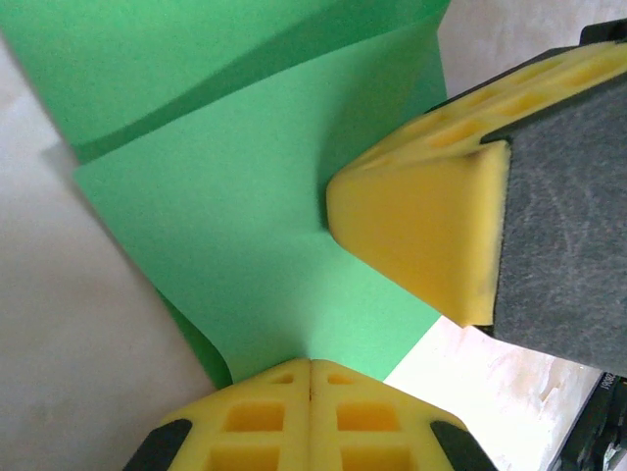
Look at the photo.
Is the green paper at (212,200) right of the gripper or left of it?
left

